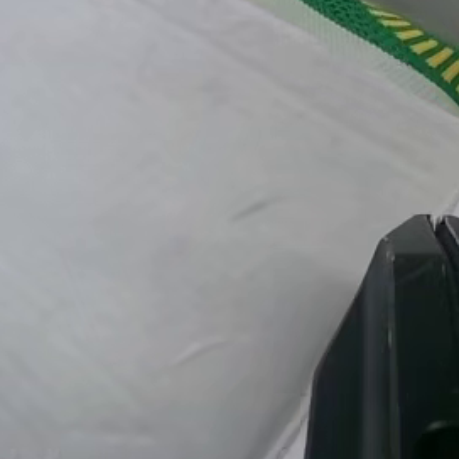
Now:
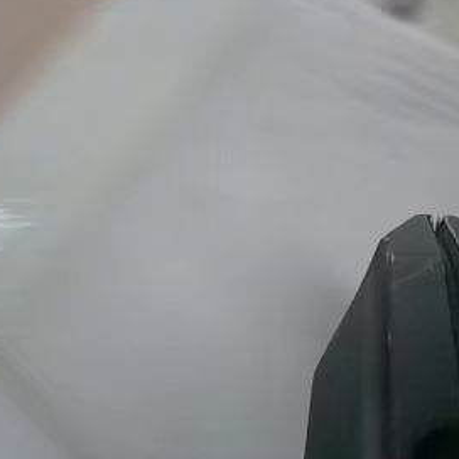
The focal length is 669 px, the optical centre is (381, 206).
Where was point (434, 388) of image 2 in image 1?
on the gripper
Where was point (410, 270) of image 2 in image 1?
on the gripper
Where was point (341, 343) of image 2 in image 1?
on the gripper
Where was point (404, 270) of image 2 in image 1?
on the gripper
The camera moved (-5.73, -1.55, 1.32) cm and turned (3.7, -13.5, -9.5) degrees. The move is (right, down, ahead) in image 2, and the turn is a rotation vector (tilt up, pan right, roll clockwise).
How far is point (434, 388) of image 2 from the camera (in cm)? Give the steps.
In image 1: it moves with the camera, so can't triangulate
Depth by eye ≈ 6.1 cm
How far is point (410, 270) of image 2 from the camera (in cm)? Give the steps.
In image 1: it moves with the camera, so can't triangulate
Depth by eye ≈ 7.5 cm
